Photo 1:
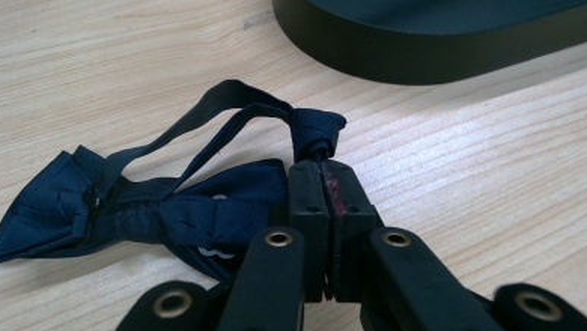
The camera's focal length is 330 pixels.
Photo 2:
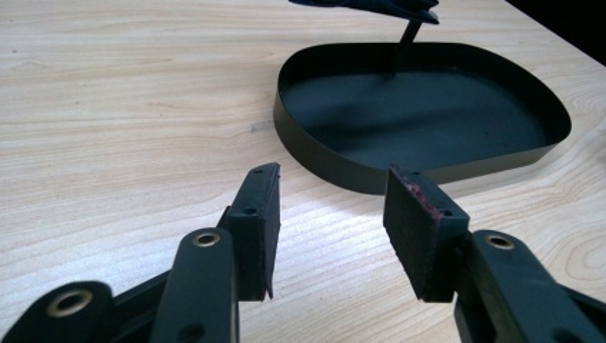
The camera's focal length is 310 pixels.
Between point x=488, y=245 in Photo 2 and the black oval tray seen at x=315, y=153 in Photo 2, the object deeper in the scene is the black oval tray seen at x=315, y=153 in Photo 2.
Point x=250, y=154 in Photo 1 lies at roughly 14.4 cm from the camera.
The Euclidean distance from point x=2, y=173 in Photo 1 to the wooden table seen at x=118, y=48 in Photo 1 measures 8.6 cm.
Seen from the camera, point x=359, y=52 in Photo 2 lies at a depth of 30.5 cm.
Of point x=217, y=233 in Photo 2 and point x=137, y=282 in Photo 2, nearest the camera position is point x=217, y=233 in Photo 2.
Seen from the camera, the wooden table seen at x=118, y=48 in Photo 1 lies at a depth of 18.2 cm.
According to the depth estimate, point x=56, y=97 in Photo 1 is 16.5 cm from the camera.
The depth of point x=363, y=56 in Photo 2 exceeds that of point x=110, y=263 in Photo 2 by 14.8 cm.
